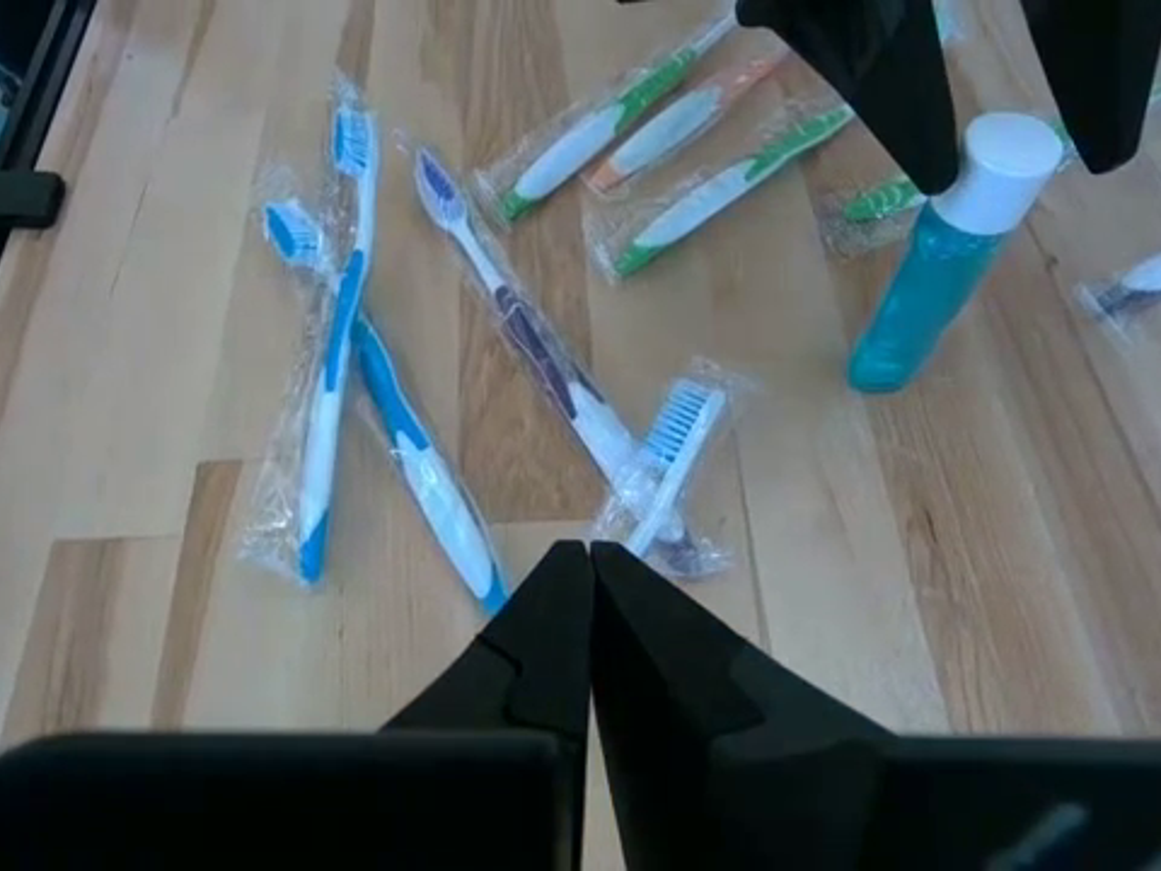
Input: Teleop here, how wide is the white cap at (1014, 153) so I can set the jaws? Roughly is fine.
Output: 2 cm
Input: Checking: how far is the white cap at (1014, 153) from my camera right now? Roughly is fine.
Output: 18 cm
